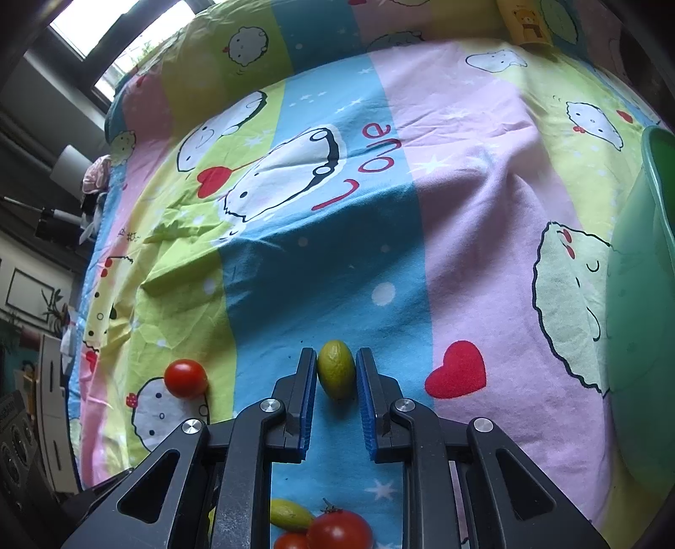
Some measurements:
In this image, the depth of the spot at (273, 431) is roughly 7.0 cm.
Of the spot at (544, 351) and the spot at (359, 216), the more remote from the camera is the spot at (359, 216).
The distance between the lens and the spot at (514, 129) is 11.3 cm.
The z-distance from the camera to the spot at (506, 132) is 11.5 cm.
Measured from the camera, the spot at (381, 398) is 8.4 cm away.
The camera's distance to the spot at (296, 431) comes out to 7.1 cm.
A straight line from the spot at (359, 216) to the spot at (544, 351) would be 10.4 cm long.
